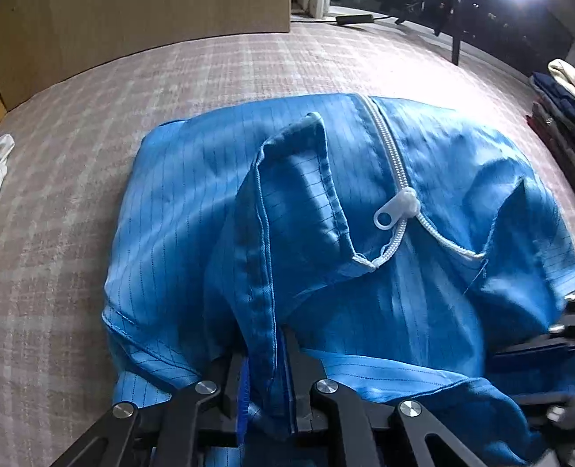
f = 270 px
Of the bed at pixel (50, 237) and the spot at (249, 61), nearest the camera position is the bed at pixel (50, 237).
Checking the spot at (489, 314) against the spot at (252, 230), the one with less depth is the spot at (252, 230).
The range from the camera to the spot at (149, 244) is 10.8 centimeters.
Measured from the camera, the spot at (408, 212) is 12.6 centimeters away.
